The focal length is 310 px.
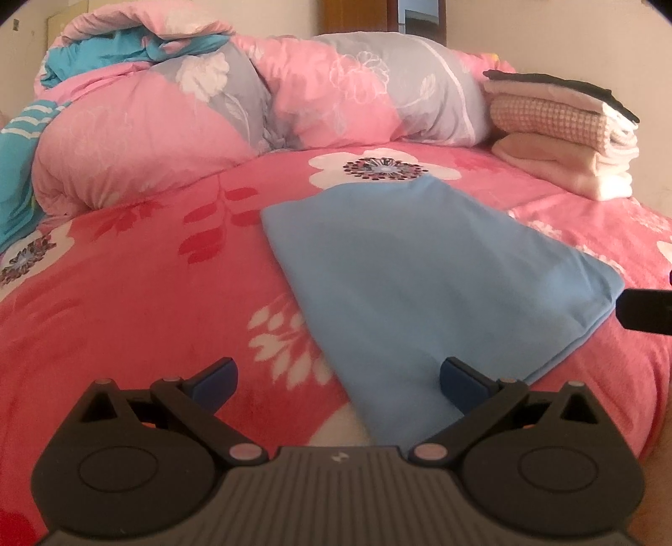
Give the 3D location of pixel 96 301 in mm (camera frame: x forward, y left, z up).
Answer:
(215, 211, -12)

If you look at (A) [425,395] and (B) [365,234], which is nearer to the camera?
(A) [425,395]

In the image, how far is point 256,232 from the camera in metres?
0.305

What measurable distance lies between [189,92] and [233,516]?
0.540m

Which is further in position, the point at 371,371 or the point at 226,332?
the point at 226,332

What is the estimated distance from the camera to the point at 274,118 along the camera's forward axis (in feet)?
1.639

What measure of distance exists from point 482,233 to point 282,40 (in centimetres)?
50.8

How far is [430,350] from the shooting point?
0.512 ft

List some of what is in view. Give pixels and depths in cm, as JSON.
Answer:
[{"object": "blue garment", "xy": [429, 277], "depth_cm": 20.3}, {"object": "pink bedspread", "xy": [126, 294], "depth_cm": 22.3}]

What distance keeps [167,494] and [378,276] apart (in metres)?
0.182

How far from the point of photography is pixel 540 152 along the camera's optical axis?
0.476 meters

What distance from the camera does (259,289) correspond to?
0.735 feet

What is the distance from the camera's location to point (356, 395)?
5.52 inches

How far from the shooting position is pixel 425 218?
27.3 centimetres

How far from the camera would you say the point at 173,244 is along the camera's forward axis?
0.296 metres

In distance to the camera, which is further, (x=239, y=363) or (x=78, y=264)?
(x=78, y=264)

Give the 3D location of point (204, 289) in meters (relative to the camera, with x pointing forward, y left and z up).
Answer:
(0.226, 0.103, -0.001)

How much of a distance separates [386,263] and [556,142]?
1.618 ft
